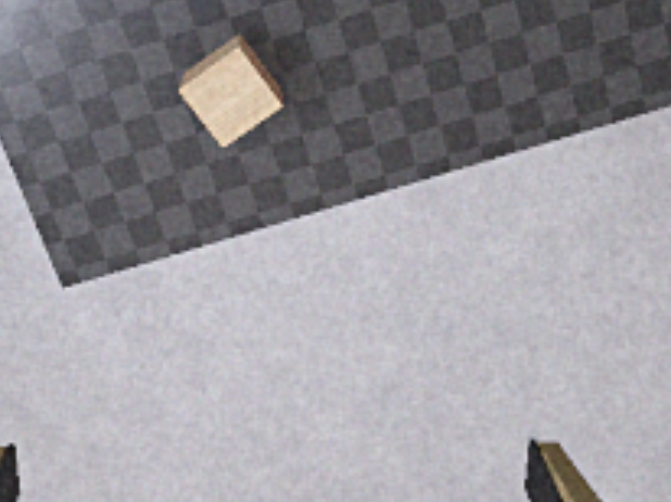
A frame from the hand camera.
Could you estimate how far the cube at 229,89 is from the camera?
416 mm
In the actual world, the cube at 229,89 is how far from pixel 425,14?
116 mm
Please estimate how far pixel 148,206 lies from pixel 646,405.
1264 mm
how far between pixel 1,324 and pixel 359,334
582 mm
